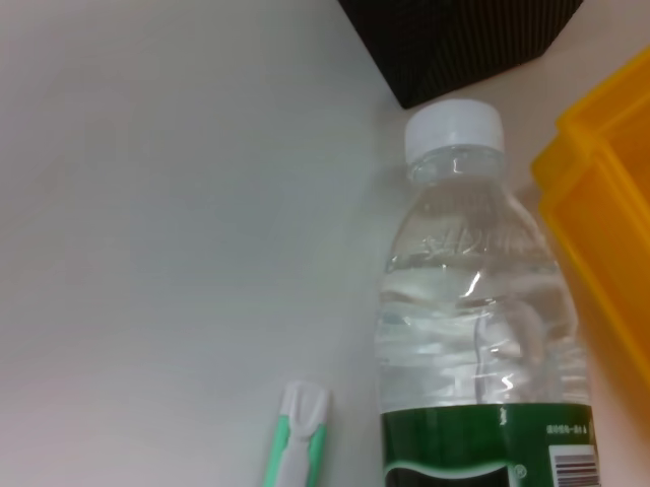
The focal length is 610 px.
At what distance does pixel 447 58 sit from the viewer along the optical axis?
218 millimetres

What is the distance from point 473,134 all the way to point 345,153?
63 millimetres

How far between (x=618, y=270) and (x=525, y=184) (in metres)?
0.063

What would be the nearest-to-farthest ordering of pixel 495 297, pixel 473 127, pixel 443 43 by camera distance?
pixel 495 297, pixel 473 127, pixel 443 43

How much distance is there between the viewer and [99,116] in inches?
8.82

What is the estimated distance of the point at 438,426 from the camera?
0.150 meters

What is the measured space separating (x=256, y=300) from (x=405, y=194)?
0.069 meters

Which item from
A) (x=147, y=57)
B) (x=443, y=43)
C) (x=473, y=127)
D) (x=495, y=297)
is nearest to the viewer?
(x=495, y=297)

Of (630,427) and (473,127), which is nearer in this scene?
(473,127)

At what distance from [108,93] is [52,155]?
0.031 metres

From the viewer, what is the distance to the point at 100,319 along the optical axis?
20.1cm

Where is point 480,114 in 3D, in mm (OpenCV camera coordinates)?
(45, -39, 185)

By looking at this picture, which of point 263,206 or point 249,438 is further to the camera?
point 263,206

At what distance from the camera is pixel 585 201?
0.185 meters

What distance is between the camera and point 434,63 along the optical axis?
0.712 feet

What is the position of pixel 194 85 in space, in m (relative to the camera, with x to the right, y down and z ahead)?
(-0.052, -0.060, 0.234)

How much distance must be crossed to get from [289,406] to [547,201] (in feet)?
0.347

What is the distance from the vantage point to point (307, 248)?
0.219 metres

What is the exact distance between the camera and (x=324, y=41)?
0.249 metres

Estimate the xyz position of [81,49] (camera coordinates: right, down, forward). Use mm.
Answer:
(-93, -73, 232)

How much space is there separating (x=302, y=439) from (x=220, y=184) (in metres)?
0.093

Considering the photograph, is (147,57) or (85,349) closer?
(85,349)

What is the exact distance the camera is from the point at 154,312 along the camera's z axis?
20.4cm
